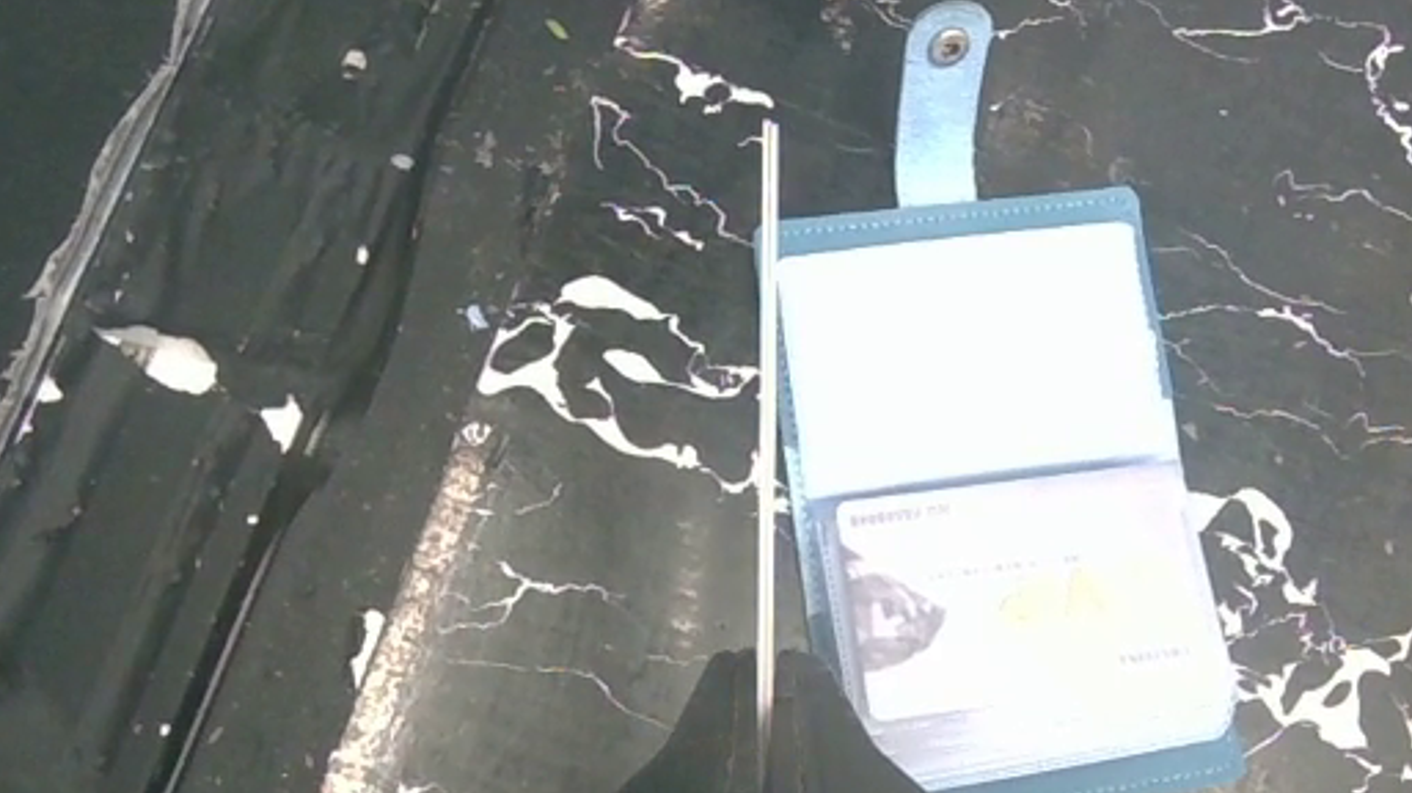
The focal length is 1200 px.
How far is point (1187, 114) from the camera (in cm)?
33.2
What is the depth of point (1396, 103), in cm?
34.0
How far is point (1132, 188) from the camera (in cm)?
32.7
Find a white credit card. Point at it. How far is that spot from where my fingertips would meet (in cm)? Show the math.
Where the fingertips would meet: at (771, 677), depth ≈ 14.9 cm
White credit card: at (1022, 582), depth ≈ 29.1 cm
Ahead = object depth - fingertip depth = 29.1 - 14.9 = 14.2 cm
Right of the fingertips ≈ 5.9 cm
Down from the fingertips ≈ -0.5 cm
Straight-line distance = √(ahead² + right² + down²) = √(14.2² + 5.9² + (-0.5)²) = 15.4 cm
